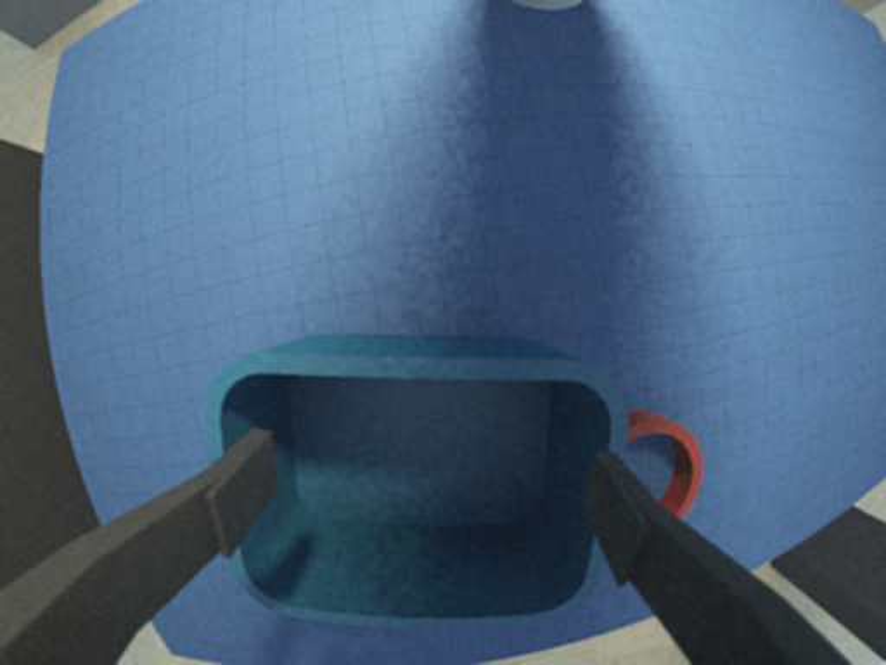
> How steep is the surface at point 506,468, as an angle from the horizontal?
about 0°
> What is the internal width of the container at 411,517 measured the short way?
about 11 cm
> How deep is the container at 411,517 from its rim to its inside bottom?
about 9 cm
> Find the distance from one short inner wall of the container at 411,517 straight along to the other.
about 15 cm
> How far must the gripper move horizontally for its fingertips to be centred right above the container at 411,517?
about 3 cm
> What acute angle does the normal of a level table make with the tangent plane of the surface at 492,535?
about 0°
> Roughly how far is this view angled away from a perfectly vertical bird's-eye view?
about 5°
